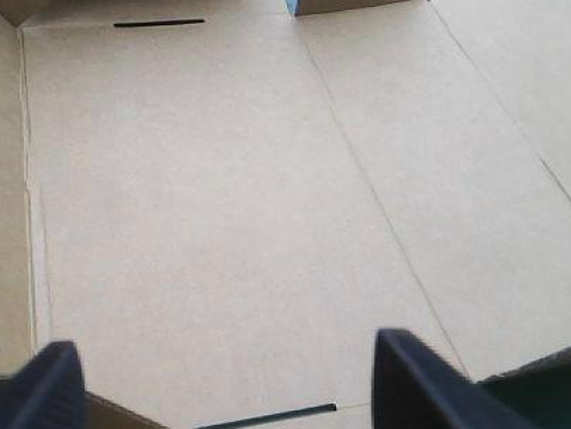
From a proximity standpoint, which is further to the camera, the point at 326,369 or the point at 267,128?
the point at 267,128

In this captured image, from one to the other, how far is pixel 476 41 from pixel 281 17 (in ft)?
0.43

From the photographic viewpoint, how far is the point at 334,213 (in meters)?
0.37

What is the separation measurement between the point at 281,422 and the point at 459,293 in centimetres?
11.1

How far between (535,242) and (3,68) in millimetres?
306

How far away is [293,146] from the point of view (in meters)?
0.40

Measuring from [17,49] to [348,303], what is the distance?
258 mm

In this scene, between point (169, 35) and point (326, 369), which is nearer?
point (326, 369)

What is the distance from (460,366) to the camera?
31.6 cm

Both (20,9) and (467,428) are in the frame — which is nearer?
(467,428)

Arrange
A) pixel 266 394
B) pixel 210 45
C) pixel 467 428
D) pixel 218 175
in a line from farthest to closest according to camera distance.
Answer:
1. pixel 210 45
2. pixel 218 175
3. pixel 266 394
4. pixel 467 428

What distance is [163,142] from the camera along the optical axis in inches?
15.15

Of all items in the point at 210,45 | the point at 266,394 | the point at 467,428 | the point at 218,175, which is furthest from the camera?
the point at 210,45

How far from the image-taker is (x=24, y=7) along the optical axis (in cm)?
41.6

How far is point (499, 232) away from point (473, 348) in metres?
0.07

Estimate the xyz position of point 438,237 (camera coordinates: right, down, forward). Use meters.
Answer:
(0.077, 0.011, 0.364)

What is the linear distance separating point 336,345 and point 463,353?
0.06 m

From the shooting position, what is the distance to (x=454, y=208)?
1.245ft

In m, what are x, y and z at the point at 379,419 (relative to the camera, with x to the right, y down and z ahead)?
(0.014, 0.032, 0.111)

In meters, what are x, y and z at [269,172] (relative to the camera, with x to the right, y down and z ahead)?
(-0.009, -0.023, 0.380)

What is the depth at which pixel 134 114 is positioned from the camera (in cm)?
39.7

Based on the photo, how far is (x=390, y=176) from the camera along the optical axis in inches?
15.34

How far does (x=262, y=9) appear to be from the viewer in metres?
0.48
